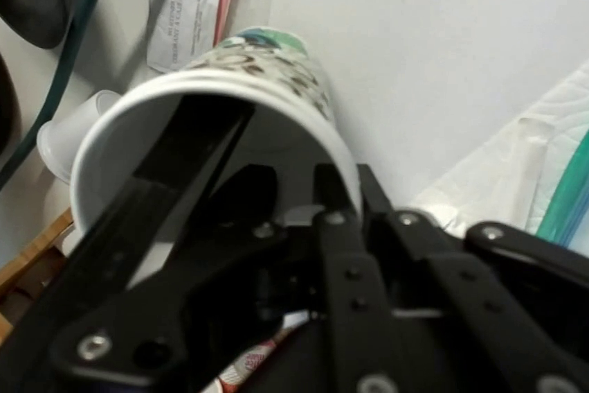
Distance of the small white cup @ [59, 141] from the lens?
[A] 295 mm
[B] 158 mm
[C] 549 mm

[A]

